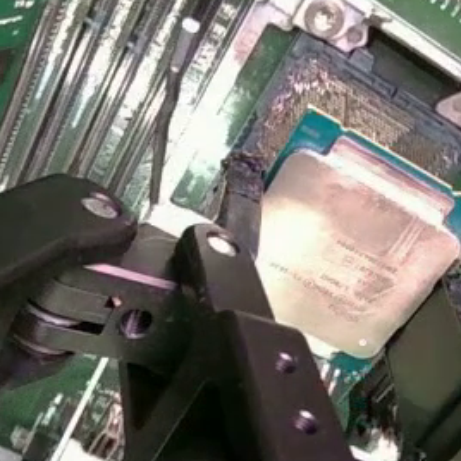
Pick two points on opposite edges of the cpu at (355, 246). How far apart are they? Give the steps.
Physical span ~ 4.2 cm
Endpoints: (263, 193), (428, 288)
Span in the image = sqrt((428 - 263)**2 + (288 - 193)**2) = 190 px
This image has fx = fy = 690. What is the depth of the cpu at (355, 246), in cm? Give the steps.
Distance from the camera = focal length * physical span / span in the image = 690 * 4.2 / 190 = 15.3 cm
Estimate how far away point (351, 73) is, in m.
0.16
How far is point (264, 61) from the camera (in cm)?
15.7
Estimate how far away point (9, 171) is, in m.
0.17
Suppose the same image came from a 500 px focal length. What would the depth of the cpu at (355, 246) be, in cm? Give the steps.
Distance from the camera = focal length * physical span / span in the image = 500 * 4.2 / 190 = 11.1 cm
